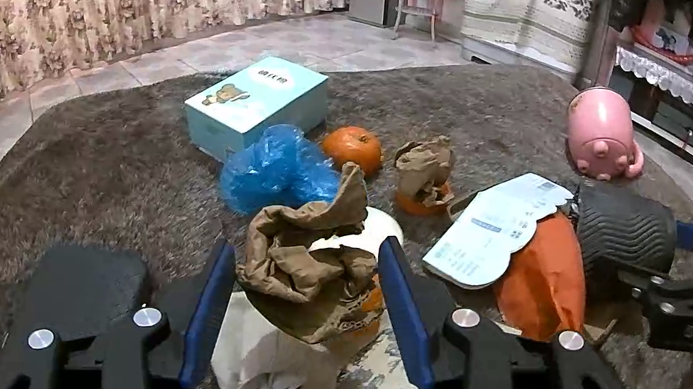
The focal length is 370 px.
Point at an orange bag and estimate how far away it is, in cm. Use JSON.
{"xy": [540, 293], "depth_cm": 16.2}
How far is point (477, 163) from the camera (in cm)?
30.5
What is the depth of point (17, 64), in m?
1.60
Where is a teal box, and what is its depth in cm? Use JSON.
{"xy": [229, 114], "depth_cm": 27.8}
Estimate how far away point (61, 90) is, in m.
1.72
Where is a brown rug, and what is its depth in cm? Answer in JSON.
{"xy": [106, 168], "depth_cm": 28.6}
